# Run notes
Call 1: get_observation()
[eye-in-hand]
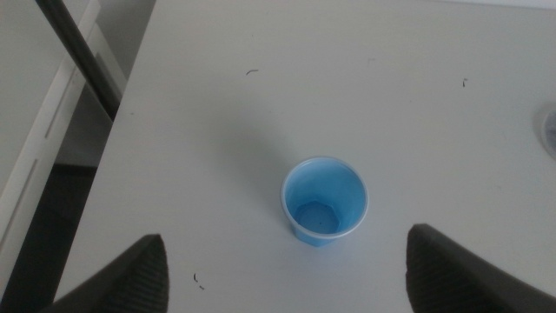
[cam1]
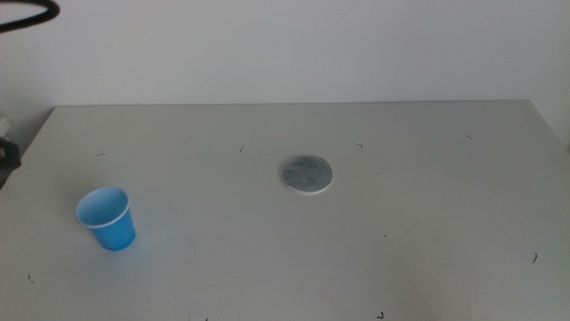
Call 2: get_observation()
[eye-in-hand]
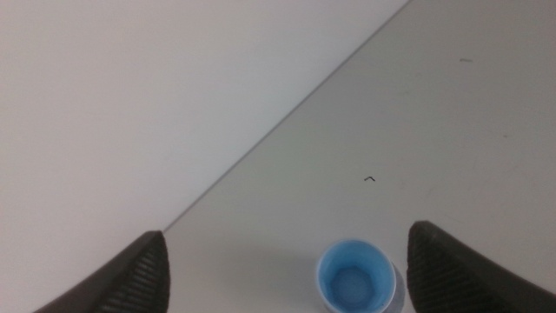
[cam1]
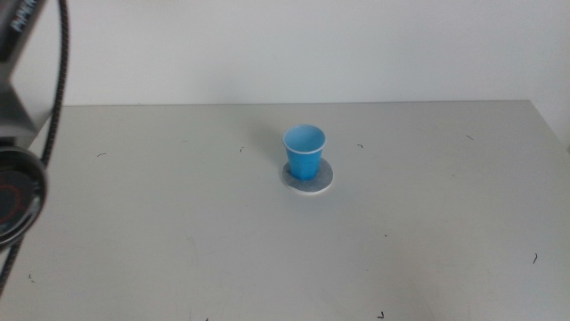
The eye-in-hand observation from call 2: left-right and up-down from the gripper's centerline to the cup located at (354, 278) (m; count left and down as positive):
-0.081, +0.210
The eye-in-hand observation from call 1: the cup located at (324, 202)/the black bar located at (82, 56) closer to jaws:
cup
